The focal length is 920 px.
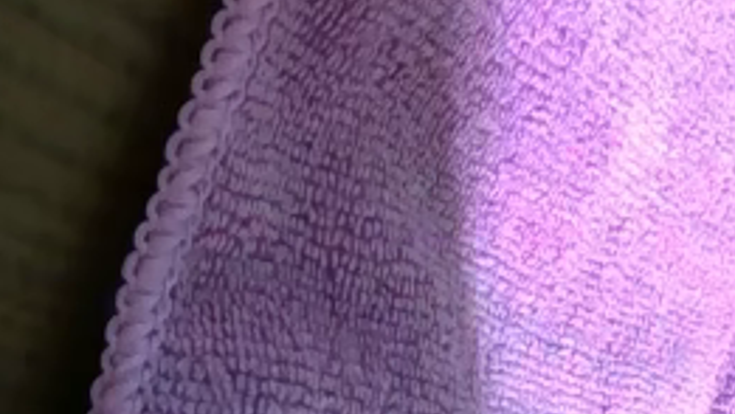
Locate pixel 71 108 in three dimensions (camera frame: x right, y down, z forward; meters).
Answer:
(-0.026, -0.009, 0.079)

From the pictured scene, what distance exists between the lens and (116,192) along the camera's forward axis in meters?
0.084

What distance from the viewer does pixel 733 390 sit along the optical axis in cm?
18.2

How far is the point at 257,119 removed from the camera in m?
0.091

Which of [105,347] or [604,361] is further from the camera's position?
[604,361]

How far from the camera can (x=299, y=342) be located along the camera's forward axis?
10.0 centimetres

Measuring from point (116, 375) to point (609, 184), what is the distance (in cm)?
8.0

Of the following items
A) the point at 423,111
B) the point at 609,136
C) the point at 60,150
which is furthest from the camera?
the point at 609,136

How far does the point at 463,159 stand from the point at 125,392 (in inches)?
1.96

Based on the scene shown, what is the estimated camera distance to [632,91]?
5.28 inches

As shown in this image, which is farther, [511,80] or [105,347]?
[511,80]

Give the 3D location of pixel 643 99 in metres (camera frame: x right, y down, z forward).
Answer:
(0.039, -0.015, 0.136)

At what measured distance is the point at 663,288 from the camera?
15.4 centimetres

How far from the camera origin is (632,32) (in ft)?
0.429

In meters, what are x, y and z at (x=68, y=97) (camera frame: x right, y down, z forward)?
(-0.026, -0.009, 0.079)

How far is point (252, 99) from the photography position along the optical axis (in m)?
0.090

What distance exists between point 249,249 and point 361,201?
0.015 meters

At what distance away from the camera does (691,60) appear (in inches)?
5.66

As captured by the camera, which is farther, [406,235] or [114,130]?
[406,235]

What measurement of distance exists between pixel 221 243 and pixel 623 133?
0.069 m

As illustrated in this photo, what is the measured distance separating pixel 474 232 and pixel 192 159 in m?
0.043

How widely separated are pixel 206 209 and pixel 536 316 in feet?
0.193

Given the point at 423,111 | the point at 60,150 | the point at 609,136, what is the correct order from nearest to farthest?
the point at 60,150 < the point at 423,111 < the point at 609,136
